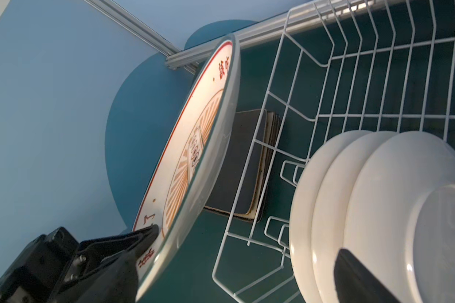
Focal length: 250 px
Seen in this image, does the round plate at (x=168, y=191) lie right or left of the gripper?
Left
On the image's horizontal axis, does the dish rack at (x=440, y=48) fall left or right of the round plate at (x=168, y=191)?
Right
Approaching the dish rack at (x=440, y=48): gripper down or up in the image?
Up
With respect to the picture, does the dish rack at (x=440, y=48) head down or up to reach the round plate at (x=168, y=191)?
Down
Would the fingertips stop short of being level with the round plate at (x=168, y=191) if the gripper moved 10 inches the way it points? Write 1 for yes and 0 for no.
0
